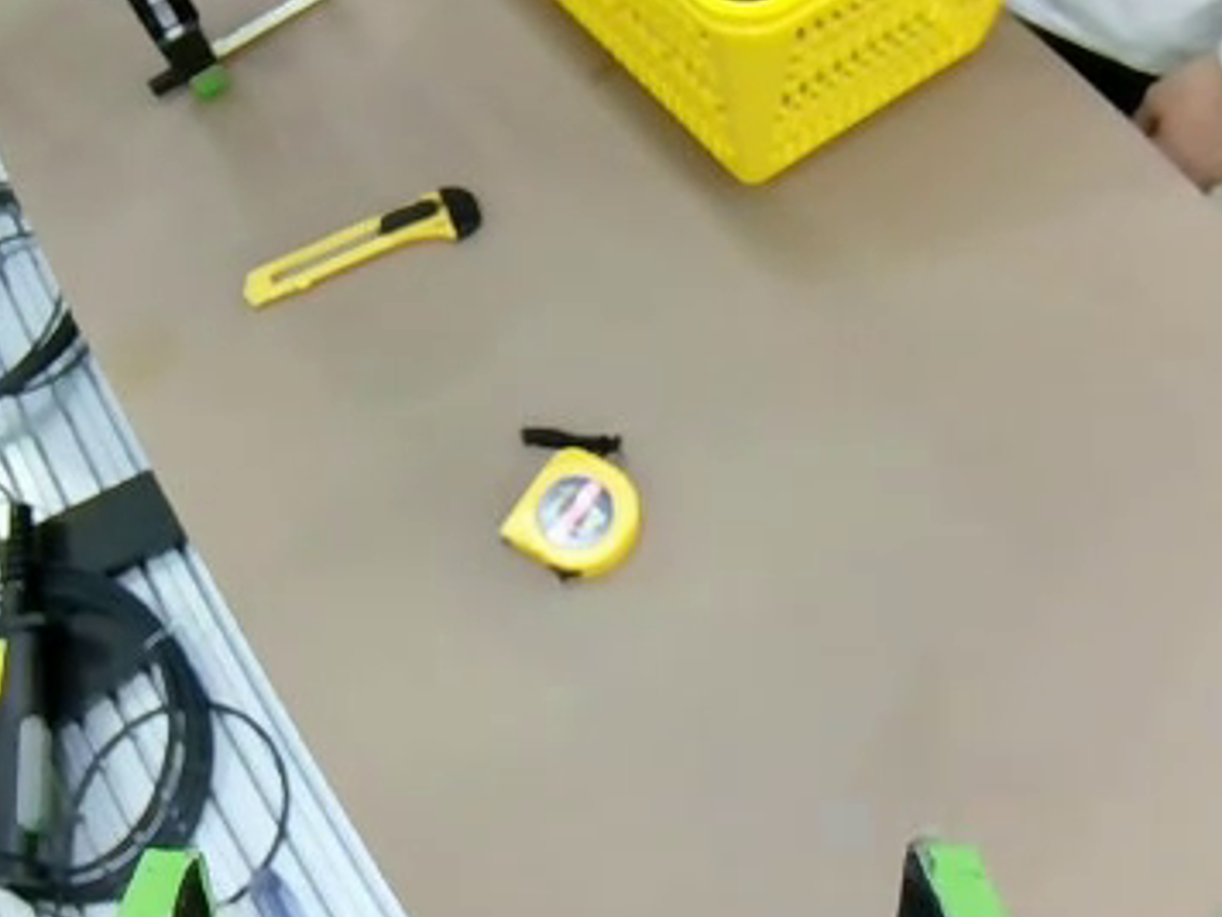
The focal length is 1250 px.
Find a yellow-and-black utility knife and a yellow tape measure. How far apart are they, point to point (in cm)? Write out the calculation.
Yellow-and-black utility knife: pixel (444, 218), depth: about 70.6 cm
Yellow tape measure: pixel (581, 520), depth: about 61.6 cm
Offset across the image: about 18.8 cm
Depth offset = 70.6 - 61.6 = 9.0 cm
Total distance = sqrt(offset across the image^2 + depth offset^2) = sqrt(18.8^2 + 9.0^2) = 20.8 cm
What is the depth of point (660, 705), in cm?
60.0
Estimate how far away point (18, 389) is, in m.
0.867
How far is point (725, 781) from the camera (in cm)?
58.2
